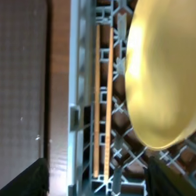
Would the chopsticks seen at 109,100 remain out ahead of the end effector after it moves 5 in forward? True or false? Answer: true
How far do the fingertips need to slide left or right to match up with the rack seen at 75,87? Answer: 1 in left
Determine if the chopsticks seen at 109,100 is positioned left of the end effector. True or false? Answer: false
